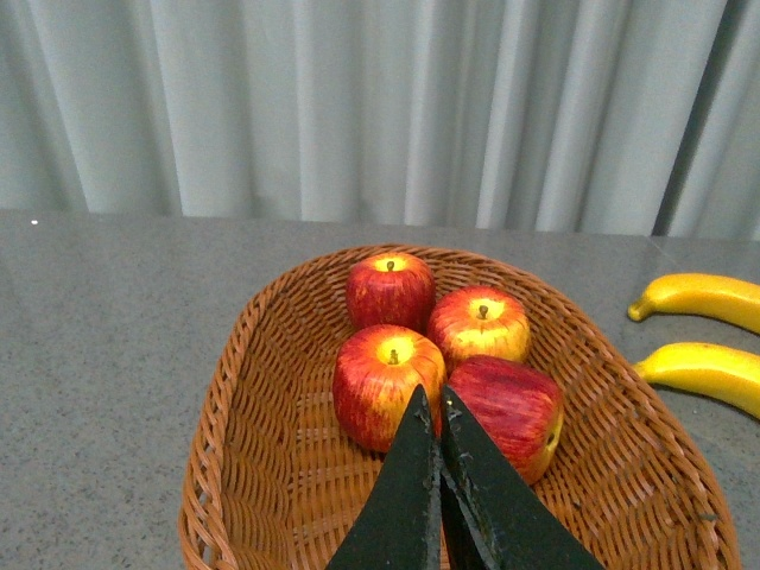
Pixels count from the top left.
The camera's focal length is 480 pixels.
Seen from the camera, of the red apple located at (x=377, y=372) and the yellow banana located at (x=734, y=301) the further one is the yellow banana.
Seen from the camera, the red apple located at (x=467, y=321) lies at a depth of 307 mm.
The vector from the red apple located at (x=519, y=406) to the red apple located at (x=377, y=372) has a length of 76 mm.
